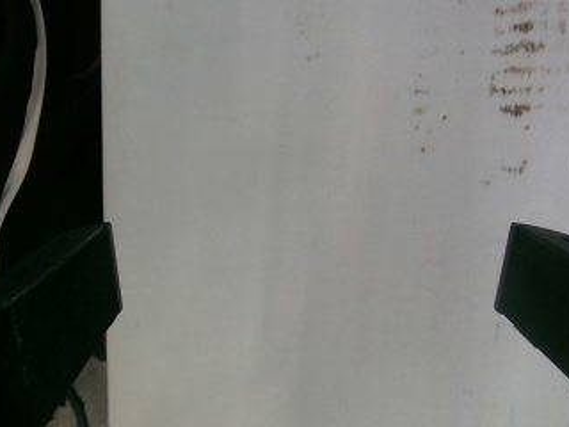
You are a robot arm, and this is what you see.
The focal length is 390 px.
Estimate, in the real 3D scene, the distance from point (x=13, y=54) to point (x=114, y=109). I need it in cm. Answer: 15.0 centimetres
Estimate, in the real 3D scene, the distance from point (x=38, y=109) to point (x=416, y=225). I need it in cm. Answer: 30.1 centimetres
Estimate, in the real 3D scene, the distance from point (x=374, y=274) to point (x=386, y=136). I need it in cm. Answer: 8.1 centimetres
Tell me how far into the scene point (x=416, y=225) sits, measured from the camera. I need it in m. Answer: 0.228 metres
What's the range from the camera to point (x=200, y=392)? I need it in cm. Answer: 23.7 centimetres
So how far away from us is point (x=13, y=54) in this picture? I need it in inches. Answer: 11.7 inches
